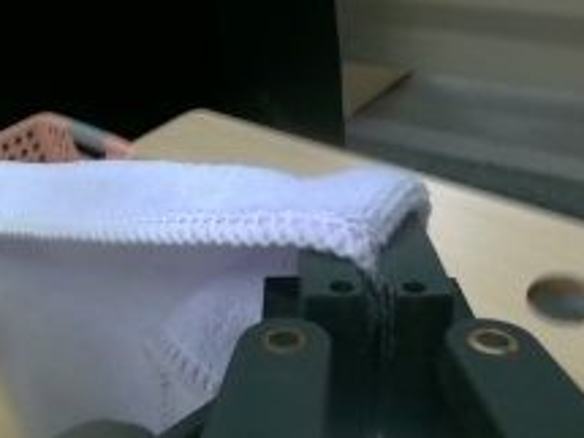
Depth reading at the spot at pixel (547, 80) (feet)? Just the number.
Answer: 4.8
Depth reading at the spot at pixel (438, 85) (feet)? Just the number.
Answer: 7.0
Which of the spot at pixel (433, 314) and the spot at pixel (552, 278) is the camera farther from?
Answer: spot at pixel (552, 278)
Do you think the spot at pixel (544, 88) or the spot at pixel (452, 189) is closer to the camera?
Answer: spot at pixel (452, 189)
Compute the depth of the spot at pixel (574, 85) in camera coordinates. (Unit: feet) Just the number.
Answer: 4.7
